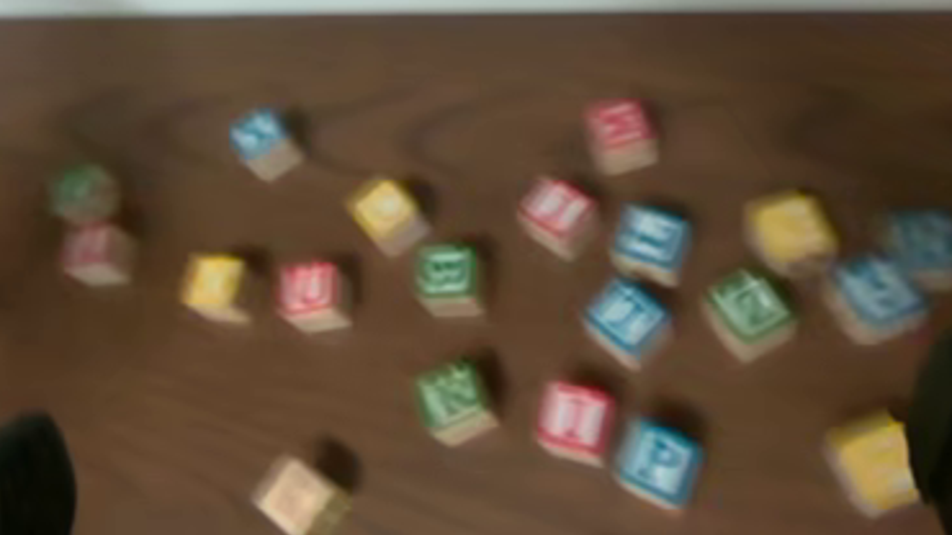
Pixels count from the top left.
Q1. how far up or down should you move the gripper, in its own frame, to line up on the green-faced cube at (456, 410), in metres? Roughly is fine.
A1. 0.23 metres down.

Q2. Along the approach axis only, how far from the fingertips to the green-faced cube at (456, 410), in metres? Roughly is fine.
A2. 0.26 metres.

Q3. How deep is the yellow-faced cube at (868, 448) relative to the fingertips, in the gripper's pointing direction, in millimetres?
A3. 212 millimetres.

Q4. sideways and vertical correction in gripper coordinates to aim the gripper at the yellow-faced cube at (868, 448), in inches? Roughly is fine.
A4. 7 inches to the right, 8 inches down.

